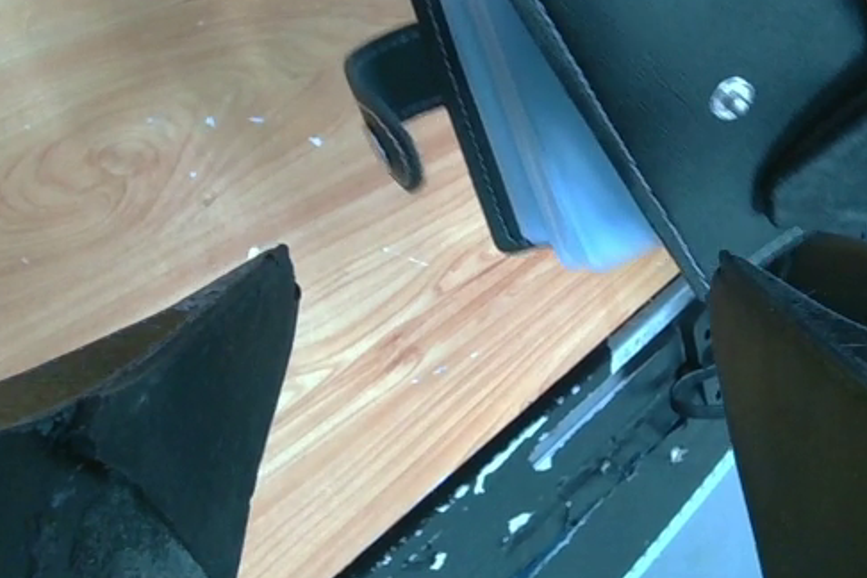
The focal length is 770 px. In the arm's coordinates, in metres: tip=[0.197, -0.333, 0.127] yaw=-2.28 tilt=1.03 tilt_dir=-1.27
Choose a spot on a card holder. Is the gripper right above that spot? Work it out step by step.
Card holder: at (668, 13)
Where the gripper would land: (251, 211)
Offset right in the picture: about 0.011 m
Offset up in the picture: about 0.047 m
Picture right, in the arm's axes = (cos(yaw), sin(yaw)) = (cos(-2.28), sin(-2.28)) = (-0.651, -0.759)
Picture up, in the arm's axes = (-sin(yaw), cos(yaw)) = (0.759, -0.651)
Move = offset right * picture right + offset up * picture up = 0.011 * (-0.651, -0.759) + 0.047 * (0.759, -0.651) = (0.029, -0.039) m
New position = tip + move = (0.197, -0.333) + (0.029, -0.039) = (0.226, -0.372) m
Length of the move = sqrt(0.029^2 + (-0.039)^2) = 0.049 m
Lined up (within 0.02 m)? 0.049 >= 0.02, so no
